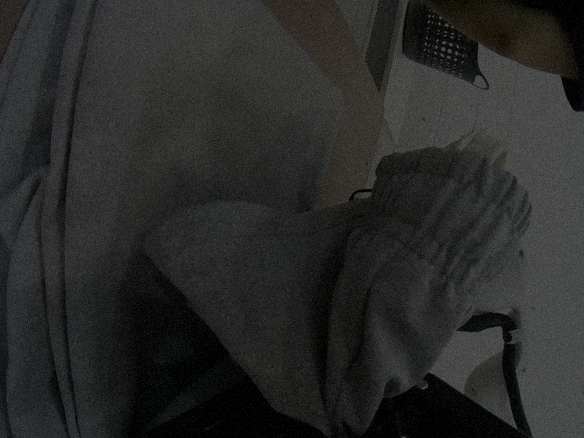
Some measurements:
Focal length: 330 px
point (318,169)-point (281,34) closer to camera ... point (281,34)
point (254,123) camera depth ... 21.9 centimetres
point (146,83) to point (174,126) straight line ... 3.0 centimetres
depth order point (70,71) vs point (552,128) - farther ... point (552,128)
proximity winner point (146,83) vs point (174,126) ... point (146,83)
